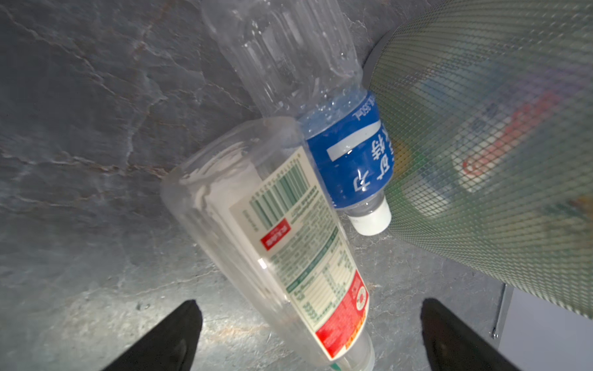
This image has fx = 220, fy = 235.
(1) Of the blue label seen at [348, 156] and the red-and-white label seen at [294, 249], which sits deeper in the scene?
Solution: The blue label lies farther out.
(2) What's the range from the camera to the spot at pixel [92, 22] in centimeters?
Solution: Depth: 10.8cm.
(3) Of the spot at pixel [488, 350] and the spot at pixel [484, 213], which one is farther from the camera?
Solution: The spot at pixel [484, 213] is deeper.
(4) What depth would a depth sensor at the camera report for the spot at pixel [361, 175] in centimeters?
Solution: Approximately 12.2cm.
